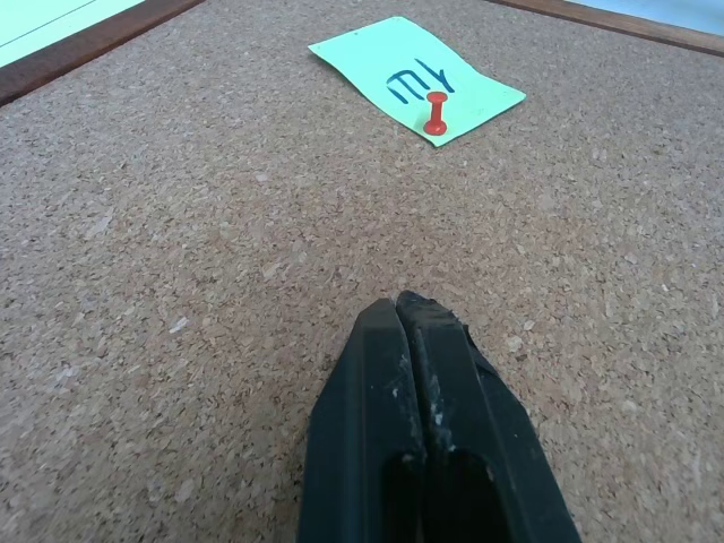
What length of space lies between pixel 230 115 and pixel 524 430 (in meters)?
0.14

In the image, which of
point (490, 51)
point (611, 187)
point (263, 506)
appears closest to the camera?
point (263, 506)

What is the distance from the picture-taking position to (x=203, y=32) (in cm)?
19.2

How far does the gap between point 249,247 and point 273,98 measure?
7.2 centimetres

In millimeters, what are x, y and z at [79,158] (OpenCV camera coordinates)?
(-87, -36, 136)

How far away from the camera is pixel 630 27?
21.6cm

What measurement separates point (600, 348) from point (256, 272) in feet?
0.28

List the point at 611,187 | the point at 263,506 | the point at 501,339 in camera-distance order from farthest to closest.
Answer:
the point at 611,187
the point at 501,339
the point at 263,506

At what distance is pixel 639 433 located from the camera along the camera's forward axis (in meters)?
0.09

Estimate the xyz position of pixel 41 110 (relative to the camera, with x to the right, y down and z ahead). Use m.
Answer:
(-0.110, -0.057, 0.150)

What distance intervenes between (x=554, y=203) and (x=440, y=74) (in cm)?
7.8

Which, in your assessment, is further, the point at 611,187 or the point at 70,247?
the point at 611,187

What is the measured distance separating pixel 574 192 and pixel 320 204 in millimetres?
79

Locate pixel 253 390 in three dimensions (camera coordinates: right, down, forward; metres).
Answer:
(-0.023, 0.024, 0.094)

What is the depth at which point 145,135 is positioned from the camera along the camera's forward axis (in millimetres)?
145

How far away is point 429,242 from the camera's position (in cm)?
12.2

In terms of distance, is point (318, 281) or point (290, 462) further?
point (318, 281)

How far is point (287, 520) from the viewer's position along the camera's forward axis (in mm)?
79

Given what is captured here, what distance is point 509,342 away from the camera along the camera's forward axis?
10.4 centimetres

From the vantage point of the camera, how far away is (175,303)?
10.6 centimetres

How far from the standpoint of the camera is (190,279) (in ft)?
0.36

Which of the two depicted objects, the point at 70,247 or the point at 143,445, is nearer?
the point at 143,445

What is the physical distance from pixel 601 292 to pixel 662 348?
0.062 ft
